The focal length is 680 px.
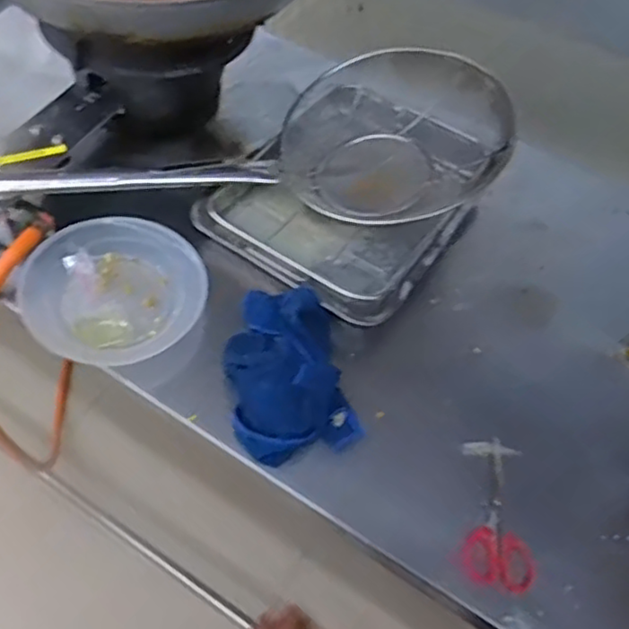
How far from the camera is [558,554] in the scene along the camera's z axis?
72.2 cm

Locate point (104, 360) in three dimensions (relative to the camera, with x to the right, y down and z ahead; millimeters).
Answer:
(-238, 51, 744)

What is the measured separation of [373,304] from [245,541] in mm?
915

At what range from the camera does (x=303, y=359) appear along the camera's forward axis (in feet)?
2.437

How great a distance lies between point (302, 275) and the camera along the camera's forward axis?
2.647ft

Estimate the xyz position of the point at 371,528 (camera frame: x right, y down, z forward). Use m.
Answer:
(0.053, 0.212, 0.706)

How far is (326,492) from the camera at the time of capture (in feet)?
2.342

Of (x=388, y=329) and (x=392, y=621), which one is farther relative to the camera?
(x=392, y=621)

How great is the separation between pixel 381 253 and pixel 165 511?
3.242 ft

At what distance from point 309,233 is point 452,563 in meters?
0.430

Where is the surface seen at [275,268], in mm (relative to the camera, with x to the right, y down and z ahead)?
(-50, -57, 821)

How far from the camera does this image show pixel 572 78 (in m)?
1.323

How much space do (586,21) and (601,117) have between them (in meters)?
0.269

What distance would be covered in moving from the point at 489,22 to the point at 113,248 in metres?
0.866

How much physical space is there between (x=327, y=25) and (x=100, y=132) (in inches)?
25.56

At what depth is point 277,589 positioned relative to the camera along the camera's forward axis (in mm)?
1507

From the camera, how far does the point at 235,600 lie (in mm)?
1464

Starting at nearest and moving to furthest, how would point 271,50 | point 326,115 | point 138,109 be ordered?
point 138,109 → point 326,115 → point 271,50

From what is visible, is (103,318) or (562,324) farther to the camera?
(562,324)

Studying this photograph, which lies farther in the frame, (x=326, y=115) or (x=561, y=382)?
(x=326, y=115)

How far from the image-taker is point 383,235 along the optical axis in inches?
36.57

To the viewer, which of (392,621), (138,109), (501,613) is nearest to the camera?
(501,613)

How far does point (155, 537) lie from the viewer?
5.121 ft
